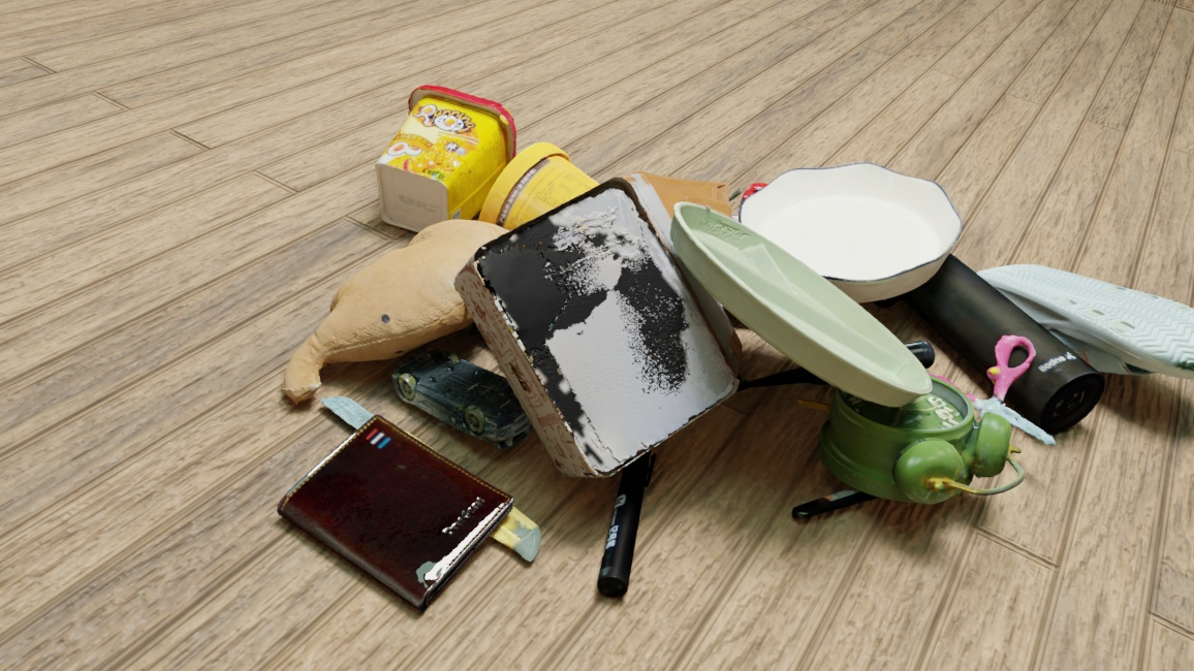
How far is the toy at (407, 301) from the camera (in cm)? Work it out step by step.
Opposite edges: (285, 395), (505, 230)
Physical size across the line of sight ≈ 21.8 cm
Size in the image = √((505 − 285)² + (395 − 230)²) = 275 px
Focal length ≈ 950 px
Distance = focal length × physical size ÷ size in the image = 950 × 21.8 ÷ 275 = 75.3 cm
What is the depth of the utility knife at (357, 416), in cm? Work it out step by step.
Opposite edges: (340, 396), (539, 549)
Physical size across the line of sight ≈ 17.5 cm
Size in the image = √((539 − 340)² + (549 − 396)²) = 251 px
Distance = focal length × physical size ÷ size in the image = 950 × 17.5 ÷ 251 = 66.2 cm
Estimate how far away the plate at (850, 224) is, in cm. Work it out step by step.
Opposite edges: (740, 221), (962, 221)
Physical size across the line of sight ≈ 21.3 cm
Size in the image = 962 − 740 = 222 px
Distance = focal length × physical size ÷ size in the image = 950 × 21.3 ÷ 222 = 91.1 cm
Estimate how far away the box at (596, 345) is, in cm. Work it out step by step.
Opposite edges: (542, 214), (668, 438)
Physical size across the line of sight ≈ 19.2 cm
Size in the image = √((668 − 542)² + (438 − 214)²) = 257 px
Distance = focal length × physical size ÷ size in the image = 950 × 19.2 ÷ 257 = 71.0 cm
